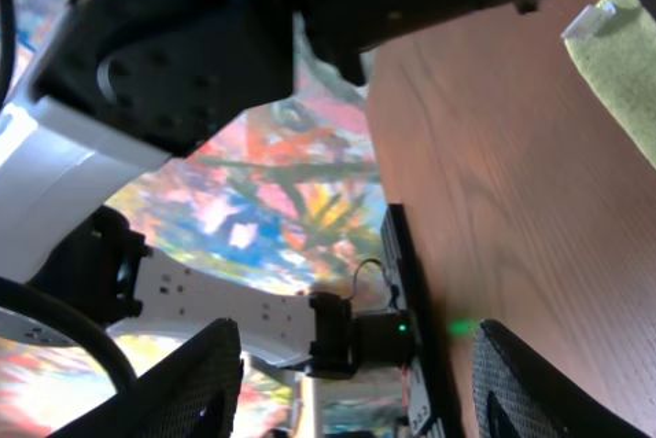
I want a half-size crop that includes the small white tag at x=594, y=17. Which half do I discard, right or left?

left

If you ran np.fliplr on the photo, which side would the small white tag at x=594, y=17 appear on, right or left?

left

